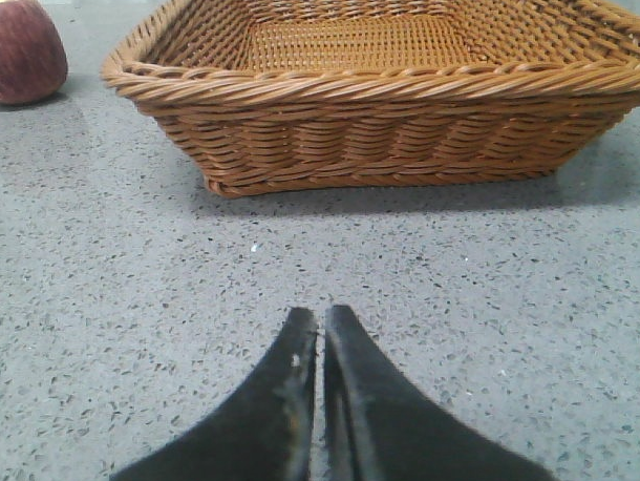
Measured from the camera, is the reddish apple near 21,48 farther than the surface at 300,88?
yes
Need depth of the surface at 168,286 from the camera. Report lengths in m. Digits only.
0.200
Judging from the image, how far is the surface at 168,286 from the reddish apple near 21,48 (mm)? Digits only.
222
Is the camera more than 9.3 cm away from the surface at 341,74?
yes
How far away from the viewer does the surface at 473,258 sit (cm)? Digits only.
20.9
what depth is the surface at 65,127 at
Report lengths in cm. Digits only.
32.1
